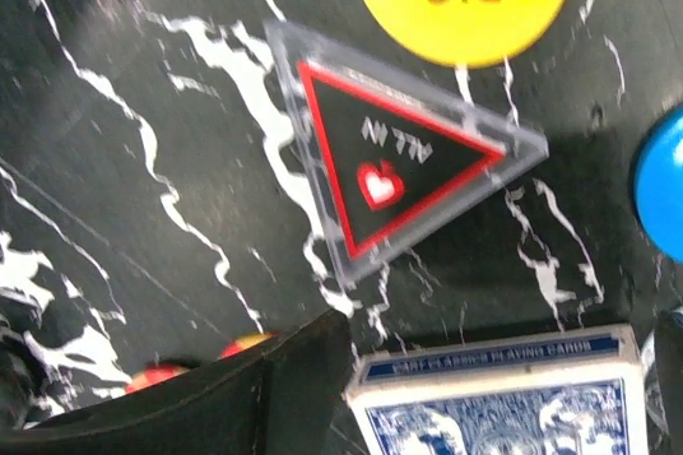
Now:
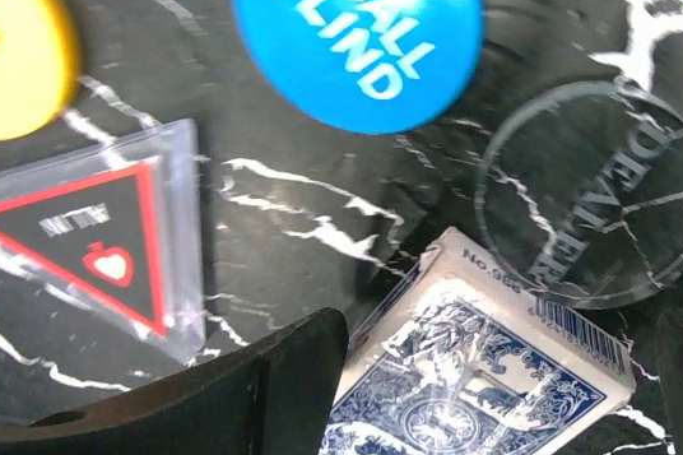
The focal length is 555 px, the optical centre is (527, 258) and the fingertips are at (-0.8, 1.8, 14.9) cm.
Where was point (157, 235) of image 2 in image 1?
[444, 197]
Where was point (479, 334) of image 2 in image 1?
[606, 415]
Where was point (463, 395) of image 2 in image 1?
[547, 443]
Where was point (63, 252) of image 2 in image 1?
[351, 149]
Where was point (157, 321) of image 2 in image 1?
[360, 246]
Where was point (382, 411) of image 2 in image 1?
[480, 422]
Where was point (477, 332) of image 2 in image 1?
[607, 413]
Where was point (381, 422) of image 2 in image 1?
[467, 428]
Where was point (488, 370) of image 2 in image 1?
[584, 438]
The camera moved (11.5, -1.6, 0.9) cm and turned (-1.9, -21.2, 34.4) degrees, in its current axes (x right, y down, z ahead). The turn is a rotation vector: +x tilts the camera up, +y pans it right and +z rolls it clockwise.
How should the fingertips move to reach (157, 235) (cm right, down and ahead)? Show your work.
Same point in image 1: (444, 197)
Lens distortion: small
With the camera's turn undone = (444, 197) rotated by (1.9, 21.2, -34.4) degrees = (614, 176)
Disparity in x = 614 − 157 = 457 px
Pixels from centre = 614 − 527 = 87 px
Depth = (focal length × move right − pixels from centre × move ahead) ÷ disparity = (555 × 11.5 − 87 × 0.9) ÷ 457 = (6382.5 − 78.3) ÷ 457 = 6304.2 ÷ 457 = 13.8 cm
Right of the camera = (x − centre x) × depth ÷ focal length = (157 − 527) × 13.8 ÷ 555 = -9.2 cm
Down from the camera = (y − centre y) × depth ÷ focal length = (235 − 258) × 13.8 ÷ 555 = -0.6 cm
Offset = (right, down, depth) − fingertips = (-9.2, -0.6, 13.8) − (-0.8, 1.8, 14.9) = (-8.4, -2.4, -1.1) cm
Would closing now pinch that exact spot? no
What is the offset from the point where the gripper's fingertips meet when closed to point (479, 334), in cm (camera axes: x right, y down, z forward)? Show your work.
Same point in image 1: (606, 415)
Lens distortion: small
With the camera's turn undone = (606, 415) rotated by (1.9, 21.2, -34.4) degrees = (911, 270)
Disparity in x = 911 − 479 = 432 px
Pixels from centre = 911 − 527 = 384 px
Depth = (focal length × move right − pixels from centre × move ahead) ÷ disparity = (555 × 11.5 − 384 × 0.9) ÷ 432 = (6382.5 − 345.6) ÷ 432 = 6036.9 ÷ 432 = 14.0 cm
Right of the camera = (x − centre x) × depth ÷ focal length = (479 − 527) × 14.0 ÷ 555 = -1.2 cm
Down from the camera = (y − centre y) × depth ÷ focal length = (334 − 258) × 14.0 ÷ 555 = 1.9 cm
Offset = (right, down, depth) − fingertips = (-1.2, 1.9, 14.0) − (-0.8, 1.8, 14.9) = (-0.4, 0.1, -0.9) cm
Would closing now pinch that exact spot? yes
